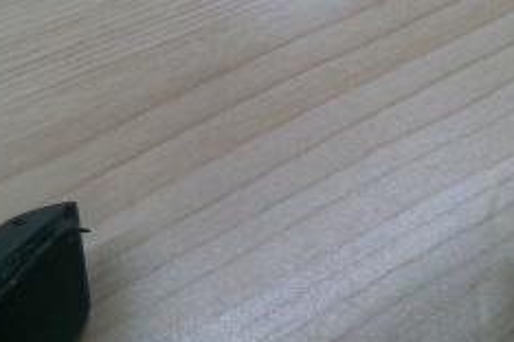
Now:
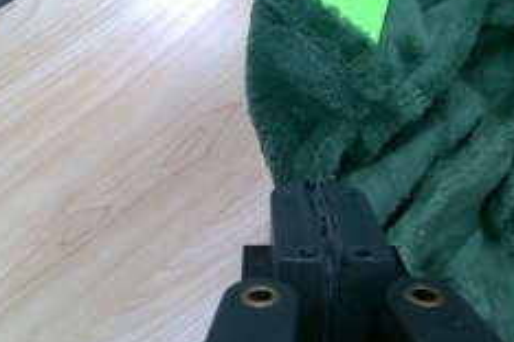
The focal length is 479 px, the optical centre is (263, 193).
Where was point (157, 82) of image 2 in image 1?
out of view
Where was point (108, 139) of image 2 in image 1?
out of view
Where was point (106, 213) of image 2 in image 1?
out of view
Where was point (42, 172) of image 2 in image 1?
out of view
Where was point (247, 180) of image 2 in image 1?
out of view
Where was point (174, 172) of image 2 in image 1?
out of view
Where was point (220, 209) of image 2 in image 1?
out of view
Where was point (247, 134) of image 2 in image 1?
out of view
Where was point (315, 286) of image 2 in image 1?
on the gripper
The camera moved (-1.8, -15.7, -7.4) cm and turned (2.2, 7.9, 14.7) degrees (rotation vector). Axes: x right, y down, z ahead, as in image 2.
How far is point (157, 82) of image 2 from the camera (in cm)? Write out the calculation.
In image 1: out of view, so can't triangulate
Depth ≈ 30.6 cm
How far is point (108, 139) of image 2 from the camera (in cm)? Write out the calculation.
In image 1: out of view, so can't triangulate
Depth ≈ 28.5 cm
